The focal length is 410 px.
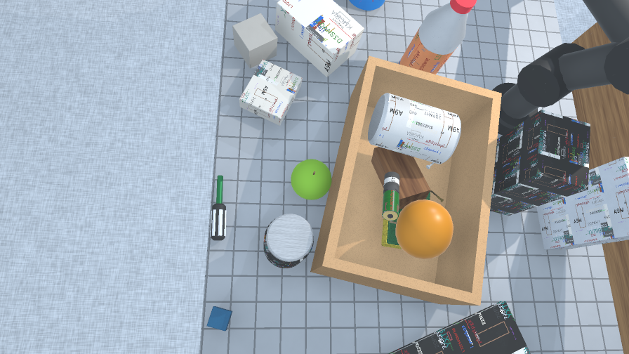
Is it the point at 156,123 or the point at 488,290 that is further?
the point at 156,123

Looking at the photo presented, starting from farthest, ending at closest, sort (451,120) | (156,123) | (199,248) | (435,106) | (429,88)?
1. (156,123)
2. (199,248)
3. (435,106)
4. (429,88)
5. (451,120)

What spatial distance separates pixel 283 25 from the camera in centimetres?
67.9

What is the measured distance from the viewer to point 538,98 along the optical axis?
59.6cm

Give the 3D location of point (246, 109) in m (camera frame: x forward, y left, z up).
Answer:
(0.657, 0.110, 0.109)

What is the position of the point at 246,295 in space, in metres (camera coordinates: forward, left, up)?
(0.580, 0.096, -0.168)

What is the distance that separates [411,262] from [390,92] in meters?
0.26

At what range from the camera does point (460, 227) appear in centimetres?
58.1

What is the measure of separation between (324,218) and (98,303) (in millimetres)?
922

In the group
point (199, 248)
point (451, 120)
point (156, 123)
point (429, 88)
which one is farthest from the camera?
point (156, 123)

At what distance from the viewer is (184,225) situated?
1.28 metres

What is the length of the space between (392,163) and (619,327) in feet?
2.38

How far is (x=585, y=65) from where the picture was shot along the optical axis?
52.5 cm

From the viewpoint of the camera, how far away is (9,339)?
3.707 ft

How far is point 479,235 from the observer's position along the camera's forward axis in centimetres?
52.3

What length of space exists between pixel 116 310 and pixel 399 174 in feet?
3.29

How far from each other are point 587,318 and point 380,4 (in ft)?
2.04

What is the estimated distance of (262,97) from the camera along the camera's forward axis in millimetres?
638

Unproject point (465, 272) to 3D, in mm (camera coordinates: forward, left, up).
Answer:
(529, -196, -124)

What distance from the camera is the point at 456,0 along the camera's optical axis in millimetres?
522

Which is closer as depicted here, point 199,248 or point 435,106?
point 435,106

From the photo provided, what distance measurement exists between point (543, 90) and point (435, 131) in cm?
18.3
